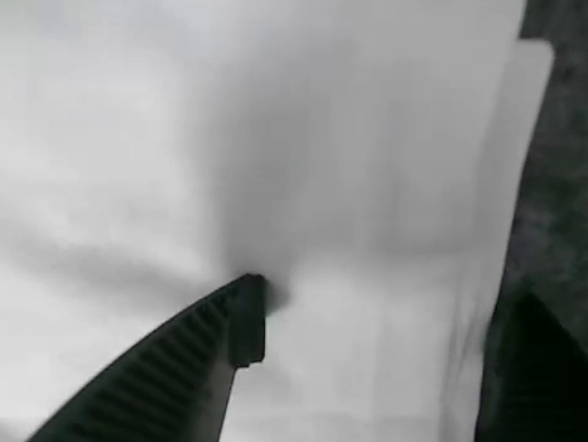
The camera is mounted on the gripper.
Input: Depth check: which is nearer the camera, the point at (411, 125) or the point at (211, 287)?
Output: point at (411, 125)
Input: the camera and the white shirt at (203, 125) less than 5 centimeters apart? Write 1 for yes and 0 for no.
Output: 0
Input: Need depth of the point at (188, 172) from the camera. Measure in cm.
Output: 10.7
